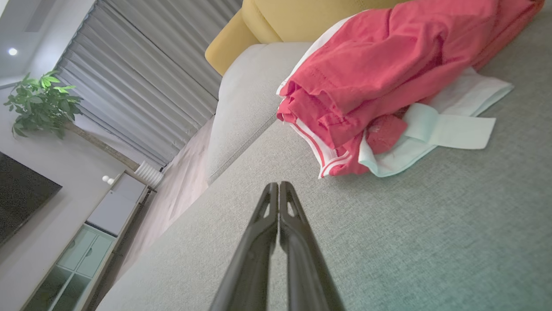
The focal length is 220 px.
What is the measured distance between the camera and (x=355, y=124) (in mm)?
157

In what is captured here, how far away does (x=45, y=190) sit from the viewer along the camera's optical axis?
210.4cm

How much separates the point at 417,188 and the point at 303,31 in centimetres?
88.2

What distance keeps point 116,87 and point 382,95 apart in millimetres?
4087

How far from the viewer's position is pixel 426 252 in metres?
0.119

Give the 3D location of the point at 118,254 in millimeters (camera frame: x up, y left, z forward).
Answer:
(-1071, 1712, 2273)

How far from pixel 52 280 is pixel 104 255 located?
0.385 m

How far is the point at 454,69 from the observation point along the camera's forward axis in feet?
0.444

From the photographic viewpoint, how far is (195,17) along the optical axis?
3.096m

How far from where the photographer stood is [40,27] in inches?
106.25

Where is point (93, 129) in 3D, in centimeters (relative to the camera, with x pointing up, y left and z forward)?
(39.7, 277.0, 329.6)

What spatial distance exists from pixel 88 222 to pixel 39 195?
62.2cm

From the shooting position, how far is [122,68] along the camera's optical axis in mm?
3199

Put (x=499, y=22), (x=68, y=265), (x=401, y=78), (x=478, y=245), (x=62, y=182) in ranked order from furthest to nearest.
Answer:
(x=62, y=182), (x=68, y=265), (x=499, y=22), (x=401, y=78), (x=478, y=245)

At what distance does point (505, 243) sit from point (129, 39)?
157.68 inches

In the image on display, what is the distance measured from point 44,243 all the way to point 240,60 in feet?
8.058

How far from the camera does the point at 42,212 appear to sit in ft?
6.622

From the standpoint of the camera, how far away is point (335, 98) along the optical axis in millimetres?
140

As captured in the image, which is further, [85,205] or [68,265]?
[85,205]

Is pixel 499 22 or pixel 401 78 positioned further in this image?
pixel 499 22

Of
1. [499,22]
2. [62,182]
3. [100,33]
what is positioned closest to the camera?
[499,22]

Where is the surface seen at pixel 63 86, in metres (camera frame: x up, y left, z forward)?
(0.885, 2.723, 2.763)
